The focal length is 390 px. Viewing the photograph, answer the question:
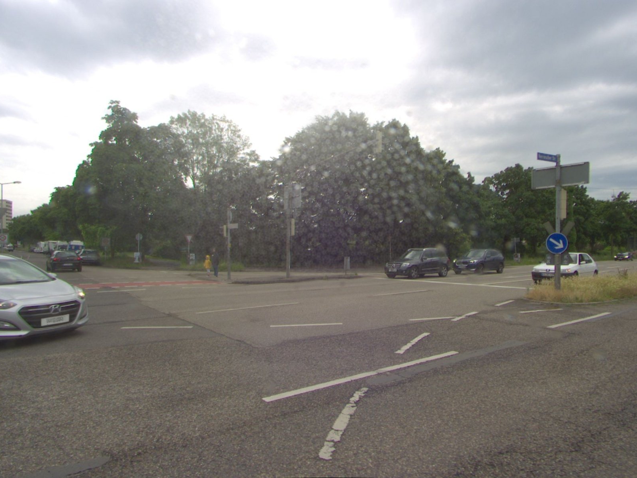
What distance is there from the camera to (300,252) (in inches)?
1476

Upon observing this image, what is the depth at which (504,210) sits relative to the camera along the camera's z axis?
51714 mm

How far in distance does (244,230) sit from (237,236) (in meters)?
4.36

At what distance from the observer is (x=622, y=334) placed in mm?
6886

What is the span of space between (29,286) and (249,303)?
5492 mm

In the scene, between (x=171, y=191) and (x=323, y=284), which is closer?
(x=323, y=284)

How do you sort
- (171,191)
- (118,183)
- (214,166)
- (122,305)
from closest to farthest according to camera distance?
(122,305)
(118,183)
(171,191)
(214,166)

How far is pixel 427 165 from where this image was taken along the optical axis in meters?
38.0

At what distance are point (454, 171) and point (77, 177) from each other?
3808 cm

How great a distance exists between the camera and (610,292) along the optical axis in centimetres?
1158

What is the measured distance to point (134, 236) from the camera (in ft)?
144

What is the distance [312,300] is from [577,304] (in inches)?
291

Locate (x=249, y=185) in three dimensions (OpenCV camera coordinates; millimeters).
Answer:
(-6489, -4815, 37052)

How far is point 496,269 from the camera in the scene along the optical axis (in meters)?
26.3

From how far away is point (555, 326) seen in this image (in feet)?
24.4

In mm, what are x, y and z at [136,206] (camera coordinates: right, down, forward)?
(-15926, -2734, 34805)

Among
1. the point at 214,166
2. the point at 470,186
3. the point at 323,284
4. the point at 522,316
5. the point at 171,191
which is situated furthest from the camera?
the point at 470,186

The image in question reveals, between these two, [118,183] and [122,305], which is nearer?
[122,305]

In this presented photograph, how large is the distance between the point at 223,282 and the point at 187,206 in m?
21.1

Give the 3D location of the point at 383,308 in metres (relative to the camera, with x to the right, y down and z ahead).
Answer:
(1.70, 1.75, 10.13)

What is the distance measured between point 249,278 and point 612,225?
7143 cm

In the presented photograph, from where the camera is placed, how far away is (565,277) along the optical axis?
12.9m

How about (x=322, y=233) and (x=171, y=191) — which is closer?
(x=322, y=233)
